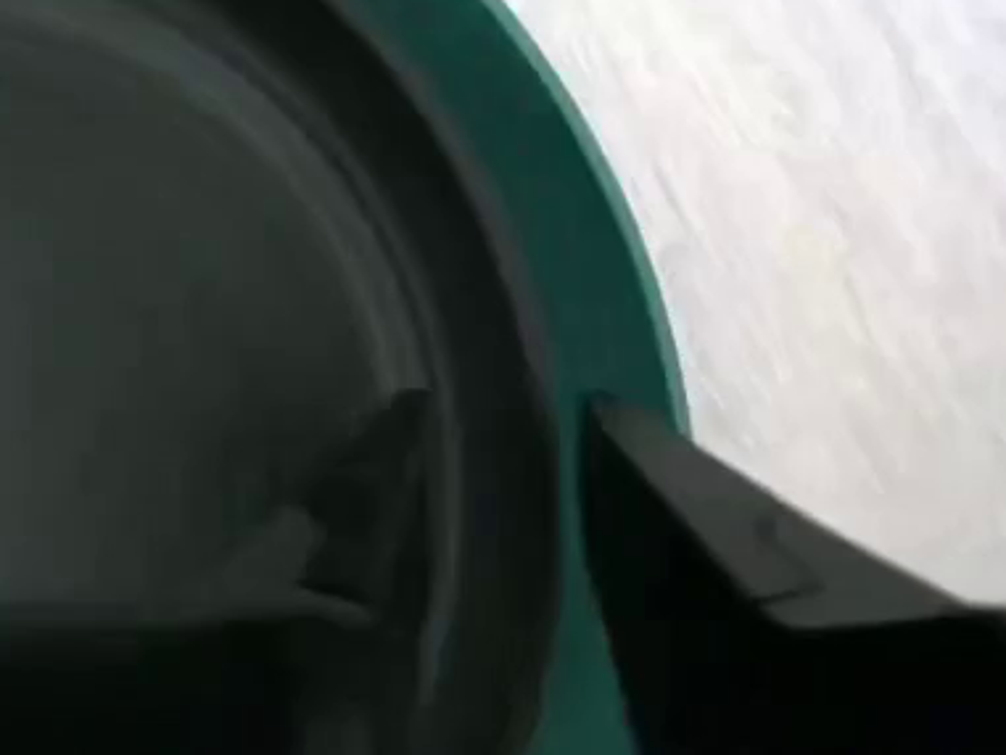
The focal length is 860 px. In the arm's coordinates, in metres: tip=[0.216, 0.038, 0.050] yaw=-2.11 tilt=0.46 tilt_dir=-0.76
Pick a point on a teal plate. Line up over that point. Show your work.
Teal plate: at (605, 349)
Where the gripper would land: (475, 425)
Error right in the picture: about 0.021 m
Error up in the picture: about 0.012 m
Picture right, in the arm's axes = (cos(yaw), sin(yaw)) = (cos(-2.11), sin(-2.11)) = (-0.513, -0.858)
Picture up, in the arm's axes = (-sin(yaw), cos(yaw)) = (0.858, -0.513)
Move = error right * picture right + error up * picture up = 0.021 * (-0.513, -0.858) + 0.012 * (0.858, -0.513) = (0.000, -0.024) m
Goal = tip + move = (0.216, 0.038) + (0.000, -0.024) = (0.216, 0.014) m
Distance to move = sqrt(0.000^2 + (-0.024)^2) = 0.024 m
Lined up to begin with (within 0.02 m)? 0.024 >= 0.02, so no
